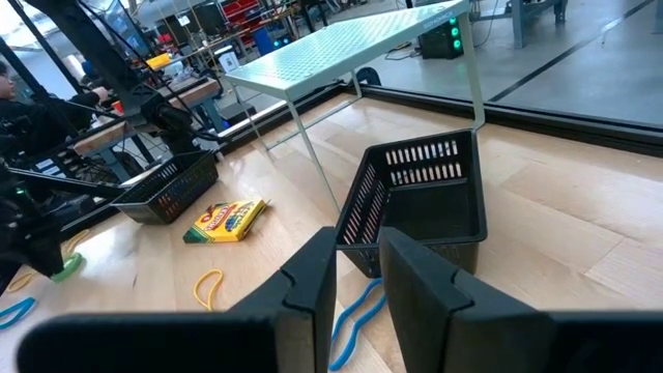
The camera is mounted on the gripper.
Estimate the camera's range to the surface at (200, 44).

355.6 cm.

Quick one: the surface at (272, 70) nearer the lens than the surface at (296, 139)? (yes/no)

Yes.

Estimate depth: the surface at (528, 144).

36.4 cm.

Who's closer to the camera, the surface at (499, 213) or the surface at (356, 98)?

The surface at (499, 213).

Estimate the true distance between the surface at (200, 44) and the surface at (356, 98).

345.8 cm.

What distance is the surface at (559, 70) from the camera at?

235.9 cm.

